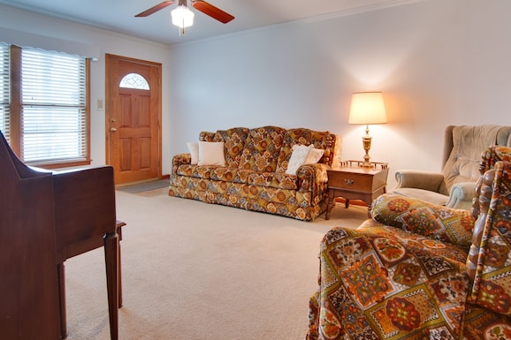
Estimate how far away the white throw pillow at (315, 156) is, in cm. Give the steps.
Edges: (304, 164), (324, 150)
Actual span ≈ 28.7 cm
Span in pixels = √((324 - 304)² + (164 - 150)²) = 24 px
Focal length ≈ 330 px
Depth = focal length · actual span / span in pixels = 330 · 28.7 / 24 = 394.6 cm
